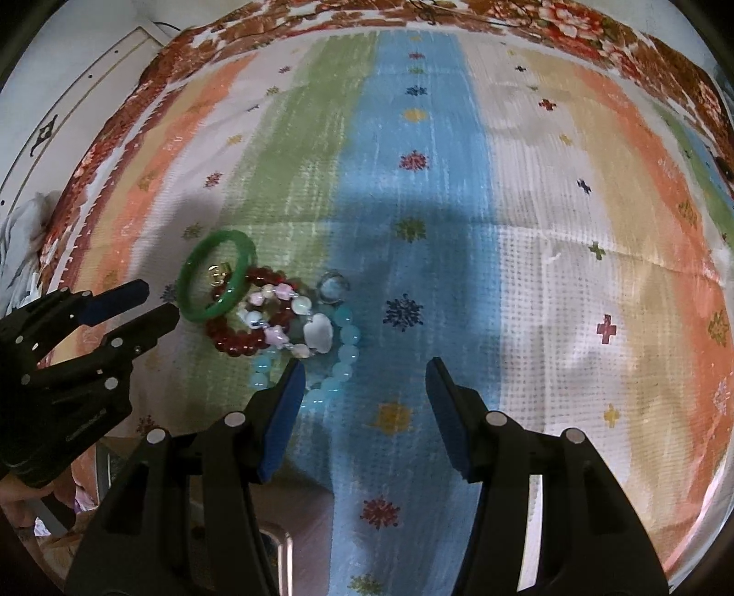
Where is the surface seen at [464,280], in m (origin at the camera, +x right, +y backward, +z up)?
(0.058, -0.162, 0.010)

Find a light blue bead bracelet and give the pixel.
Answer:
[341,372]

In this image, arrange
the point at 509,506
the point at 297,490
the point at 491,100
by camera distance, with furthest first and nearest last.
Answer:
the point at 491,100 > the point at 297,490 > the point at 509,506

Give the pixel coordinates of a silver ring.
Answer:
(334, 286)

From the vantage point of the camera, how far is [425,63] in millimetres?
253

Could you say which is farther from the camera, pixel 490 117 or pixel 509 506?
pixel 490 117

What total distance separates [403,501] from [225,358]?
14.3 centimetres

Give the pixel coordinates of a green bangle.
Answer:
(192, 307)

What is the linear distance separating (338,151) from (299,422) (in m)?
0.205

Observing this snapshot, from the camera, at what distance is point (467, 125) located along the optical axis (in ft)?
0.659

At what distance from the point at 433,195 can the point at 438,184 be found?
0.035 ft

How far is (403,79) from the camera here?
0.242 meters

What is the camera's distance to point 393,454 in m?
0.136

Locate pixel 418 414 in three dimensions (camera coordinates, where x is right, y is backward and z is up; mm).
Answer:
(27, -142, -64)

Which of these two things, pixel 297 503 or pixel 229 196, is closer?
pixel 297 503

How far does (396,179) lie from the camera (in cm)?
19.2

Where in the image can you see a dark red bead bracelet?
(234, 342)

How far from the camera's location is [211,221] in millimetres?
212

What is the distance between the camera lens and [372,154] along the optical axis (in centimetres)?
20.4

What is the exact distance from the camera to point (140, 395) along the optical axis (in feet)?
0.549

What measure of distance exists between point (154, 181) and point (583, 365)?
45.4 cm
